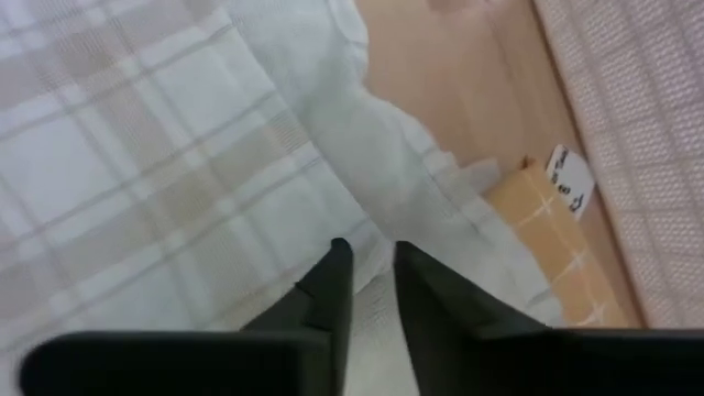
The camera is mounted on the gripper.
Distance of the point at x=204, y=100 from the lens?
A) 94 mm
B) 326 mm
C) 175 mm
C

Tell me how far into the scene the point at x=571, y=20 sits, measured from the camera.
A) 210 mm
B) 120 mm
C) 640 mm
D) 367 mm
A

From the camera's point of view, is the point at x=210, y=273 or the point at x=488, y=75 farther away?
A) the point at x=488, y=75
B) the point at x=210, y=273
A

Would you say the point at x=268, y=129 lies more than 300 mm from where the camera is?
A) Yes
B) No
B

How far does the camera sit from the point at x=336, y=88?
A) 267 mm
B) 189 mm
B

distance from camera to the point at x=330, y=155?
A) 108 mm
B) 181 mm
B

What is the direct line distance between the point at x=336, y=88 and the point at x=330, y=155?
A) 37 mm
B) 25 mm
A

